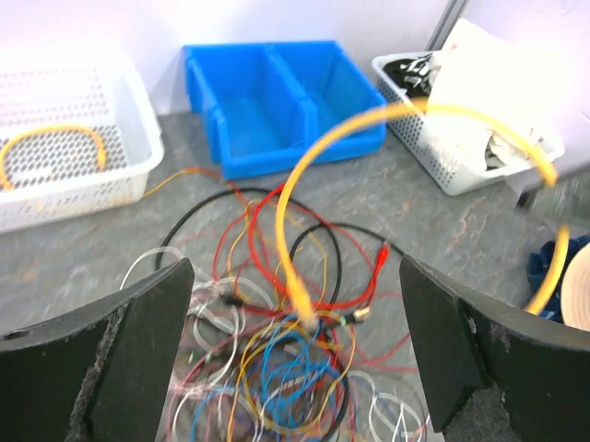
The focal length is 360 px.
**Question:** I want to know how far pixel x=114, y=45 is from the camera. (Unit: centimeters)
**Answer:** 56.2 cm

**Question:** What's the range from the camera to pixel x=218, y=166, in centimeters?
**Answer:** 61.3 cm

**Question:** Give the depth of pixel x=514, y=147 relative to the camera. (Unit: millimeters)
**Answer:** 663 mm

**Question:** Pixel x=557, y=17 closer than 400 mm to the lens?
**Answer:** No

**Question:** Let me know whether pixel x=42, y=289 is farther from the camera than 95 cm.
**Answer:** No

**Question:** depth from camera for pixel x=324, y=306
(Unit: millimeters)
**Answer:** 470 mm

